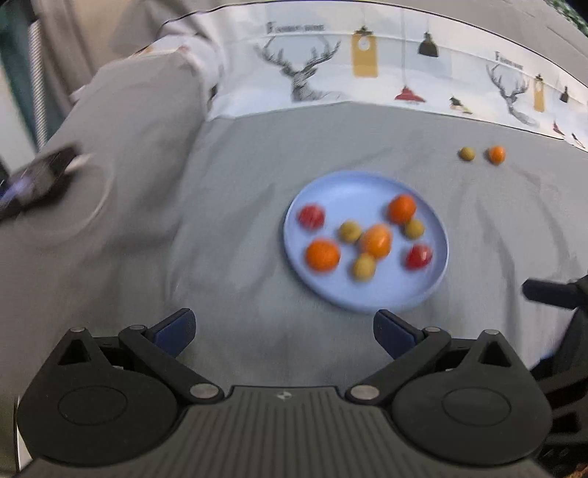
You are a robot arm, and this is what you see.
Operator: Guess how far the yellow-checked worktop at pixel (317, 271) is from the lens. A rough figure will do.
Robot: Not in the image
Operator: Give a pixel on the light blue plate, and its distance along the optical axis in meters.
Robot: (367, 298), 0.28 m
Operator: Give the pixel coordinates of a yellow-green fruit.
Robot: (466, 154)
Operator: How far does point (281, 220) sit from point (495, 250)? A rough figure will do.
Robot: 0.31 m
